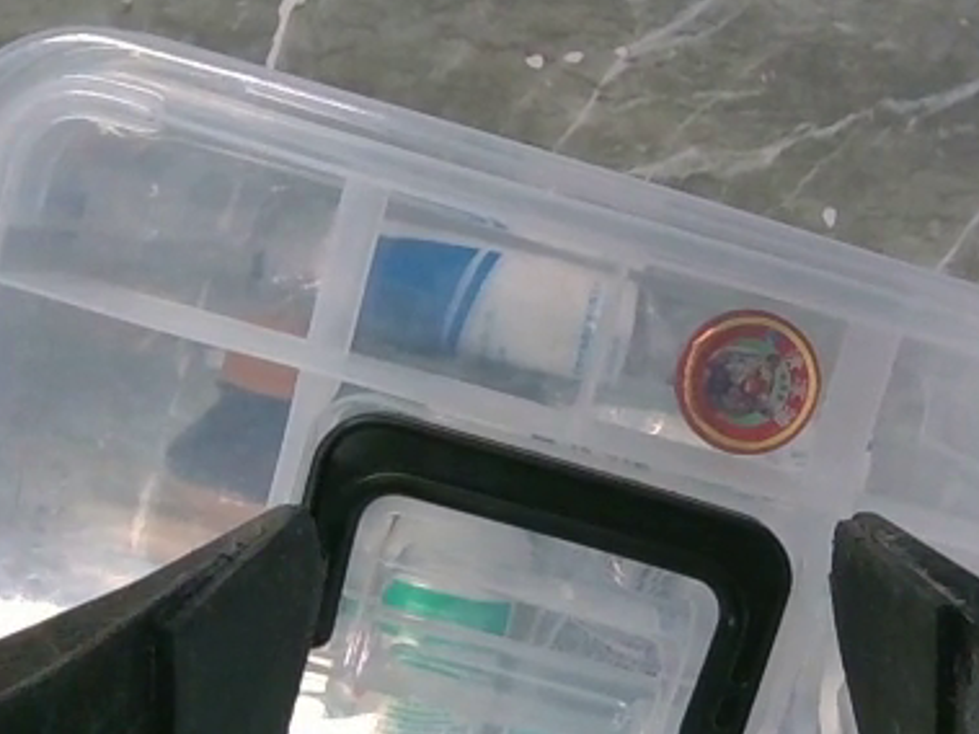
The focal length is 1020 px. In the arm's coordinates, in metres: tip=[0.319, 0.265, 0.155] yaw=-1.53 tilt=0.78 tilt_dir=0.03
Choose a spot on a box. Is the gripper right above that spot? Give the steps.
Box: at (184, 259)
Spot straight below the gripper: (593, 504)
Error right in the image ≈ -0.064 m
Error up in the image ≈ 0.038 m
Image right, in the arm's axes = (cos(yaw), sin(yaw)) = (cos(-1.53), sin(-1.53)) = (0.041, -0.999)
Image up, in the arm's axes = (-sin(yaw), cos(yaw)) = (0.999, 0.041)
Move = error right · image right + error up · image up = -0.064 · (0.041, -0.999) + 0.038 · (0.999, 0.041) = (0.035, 0.065) m
Goal = tip + move = (0.319, 0.265) + (0.035, 0.065) = (0.354, 0.330) m
Distance to move = √(0.035² + 0.065²) = 0.074 m
Lined up (within 0.02 m)? 0.074 ≥ 0.02, so no
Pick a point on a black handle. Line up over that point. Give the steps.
Black handle: at (373, 458)
Spot straight below the gripper: (593, 504)
Error right in the image ≈ -0.035 m
Error up in the image ≈ 0.007 m
Image right, in the arm's axes = (cos(yaw), sin(yaw)) = (cos(-1.53), sin(-1.53)) = (0.041, -0.999)
Image up, in the arm's axes = (-sin(yaw), cos(yaw)) = (0.999, 0.041)
Move = error right · image right + error up · image up = -0.035 · (0.041, -0.999) + 0.007 · (0.999, 0.041) = (0.006, 0.035) m
Goal = tip + move = (0.319, 0.265) + (0.006, 0.035) = (0.325, 0.300) m
Distance to move = √(0.006² + 0.035²) = 0.036 m
Lined up already (within 0.02 m)? 0.036 ≥ 0.02, so no
